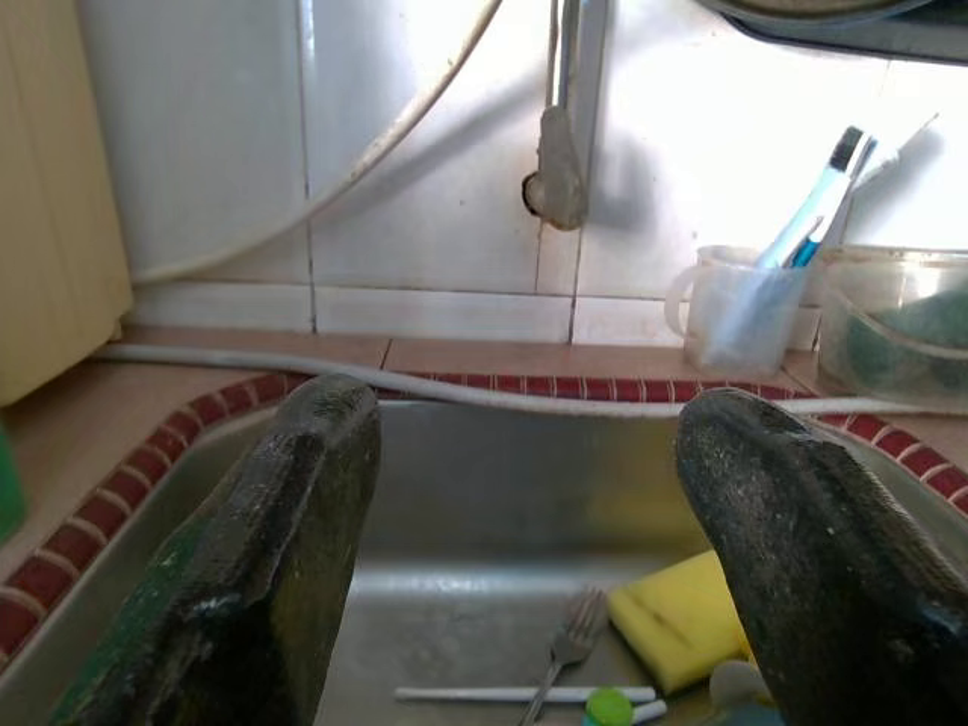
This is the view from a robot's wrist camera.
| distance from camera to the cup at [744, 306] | 38.7 cm |
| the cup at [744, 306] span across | 8.6 cm |
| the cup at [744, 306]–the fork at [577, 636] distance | 24.1 cm |
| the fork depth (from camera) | 39.7 cm |
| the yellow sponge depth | 37.6 cm |
